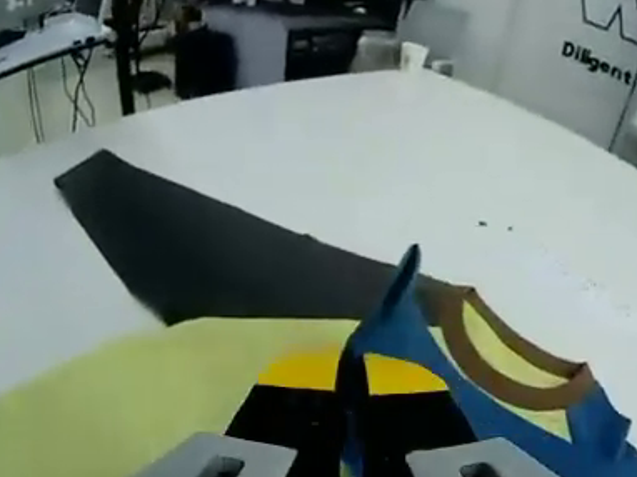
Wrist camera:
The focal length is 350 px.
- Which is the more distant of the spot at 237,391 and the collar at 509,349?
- the collar at 509,349
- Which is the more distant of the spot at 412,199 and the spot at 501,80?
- the spot at 501,80
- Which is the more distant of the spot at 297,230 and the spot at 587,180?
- the spot at 587,180
